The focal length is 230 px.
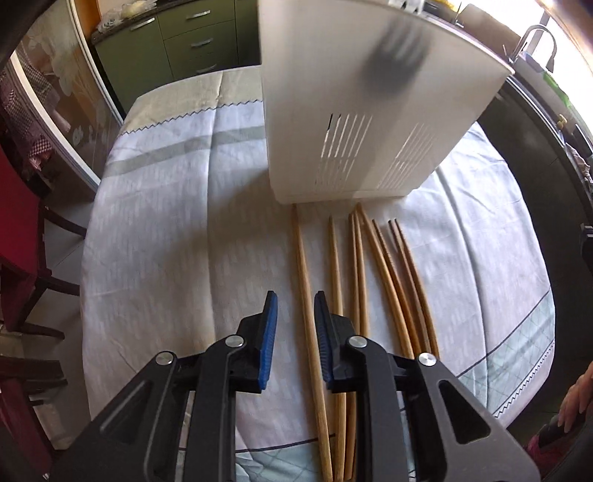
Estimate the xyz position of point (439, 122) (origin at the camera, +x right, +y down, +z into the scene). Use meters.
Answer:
(0.086, -0.072, 0.102)

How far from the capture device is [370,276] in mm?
170

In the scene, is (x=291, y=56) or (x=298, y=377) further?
(x=298, y=377)

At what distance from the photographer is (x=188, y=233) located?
0.174 meters

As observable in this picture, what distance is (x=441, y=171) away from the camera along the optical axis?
21.7 cm

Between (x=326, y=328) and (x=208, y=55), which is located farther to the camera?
(x=208, y=55)

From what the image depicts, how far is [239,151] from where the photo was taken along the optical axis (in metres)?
0.206

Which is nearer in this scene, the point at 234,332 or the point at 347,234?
the point at 234,332

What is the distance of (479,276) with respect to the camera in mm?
175

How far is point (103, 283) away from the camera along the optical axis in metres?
0.152

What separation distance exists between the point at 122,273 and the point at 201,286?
8.1 centimetres

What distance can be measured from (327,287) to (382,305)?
0.152ft

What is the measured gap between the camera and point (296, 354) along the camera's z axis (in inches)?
5.80

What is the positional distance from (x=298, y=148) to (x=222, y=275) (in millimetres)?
105

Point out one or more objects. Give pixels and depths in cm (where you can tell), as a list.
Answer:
- red chair (19, 241)
- white plastic utensil holder (371, 108): 9.5 cm

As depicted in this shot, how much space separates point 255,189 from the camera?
0.192 metres

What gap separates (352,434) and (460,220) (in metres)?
0.226

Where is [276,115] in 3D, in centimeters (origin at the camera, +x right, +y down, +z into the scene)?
(-0.9, -6.2, 9.8)
